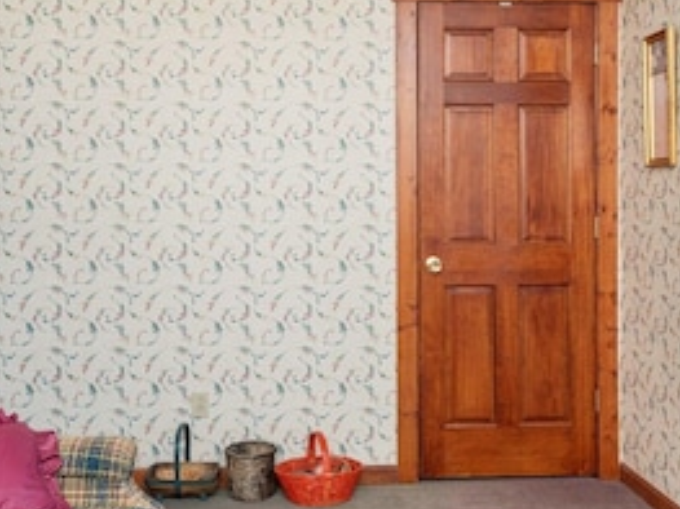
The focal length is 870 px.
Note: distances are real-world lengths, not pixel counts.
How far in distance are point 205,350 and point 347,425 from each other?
28.1 inches

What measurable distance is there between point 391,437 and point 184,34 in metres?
2.01

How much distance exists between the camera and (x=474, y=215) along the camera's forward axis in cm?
392

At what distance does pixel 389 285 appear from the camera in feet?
12.9

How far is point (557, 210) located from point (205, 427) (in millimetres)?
1836

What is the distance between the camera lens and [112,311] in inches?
152

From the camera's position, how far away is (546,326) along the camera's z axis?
13.1 feet

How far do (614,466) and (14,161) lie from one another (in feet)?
9.77

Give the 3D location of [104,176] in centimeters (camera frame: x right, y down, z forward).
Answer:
(-104, -35, 380)

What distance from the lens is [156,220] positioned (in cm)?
383

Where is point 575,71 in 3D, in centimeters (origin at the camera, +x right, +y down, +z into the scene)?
(105, -83, 390)

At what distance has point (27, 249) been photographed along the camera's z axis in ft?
12.5

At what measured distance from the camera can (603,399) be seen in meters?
4.00

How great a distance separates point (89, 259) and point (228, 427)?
962 mm

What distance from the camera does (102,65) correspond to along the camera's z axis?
3762 mm

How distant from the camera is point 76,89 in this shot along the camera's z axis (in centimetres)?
376

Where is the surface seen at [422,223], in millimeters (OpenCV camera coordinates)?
(365, -145, 3908)

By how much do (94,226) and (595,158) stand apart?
2.25 meters
